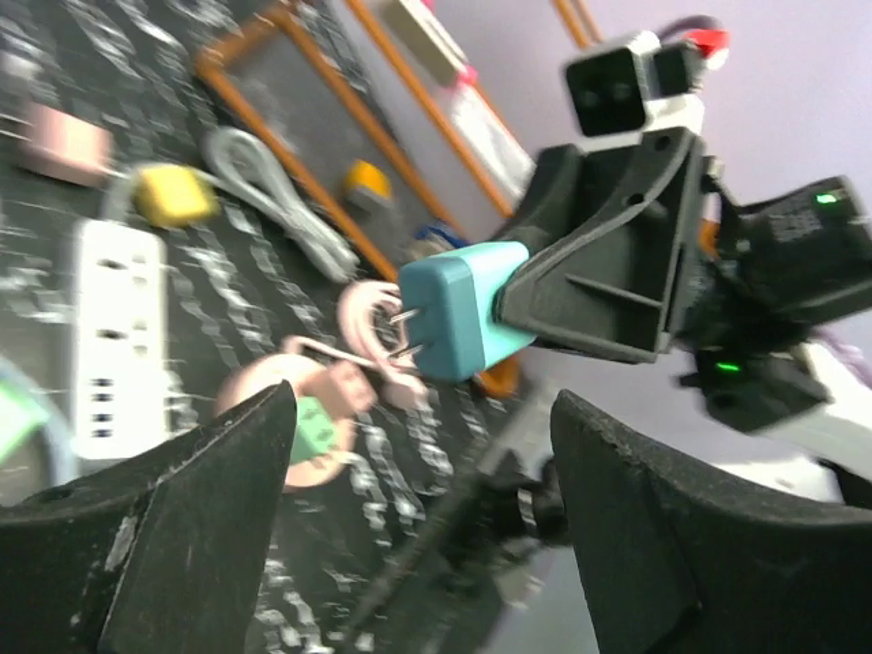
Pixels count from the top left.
### Suppose the teal plug at column 450, row 289 and the white power strip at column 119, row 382 traded spots. Would the teal plug at column 450, row 289 then be farther from the camera than the white power strip?
Yes.

### If y coordinates were measured upward from the bottom edge of the photo, which of the green plug at column 316, row 429 or the teal plug at column 450, row 289 would have the larger y?
The teal plug.

### If you cut the picture in two and binned the half without the white power strip, which half, left or right, did you bin?
Right.

### If a box is put right beside the green plug at column 316, row 429 on its right-hand side in the picture, is it horizontally closer to the teal plug at column 450, row 289 than the green plug at column 316, row 429 is?
Yes.

### For 'the gripper does not have the green plug at column 316, row 429 on its ___ side' to be inaccurate in the camera view, which word goes in the blank, right or left?
Left.

### If I nudge the white power strip away from the teal plug at column 450, row 289, which way does it travel in the photo, right or left?
Left.

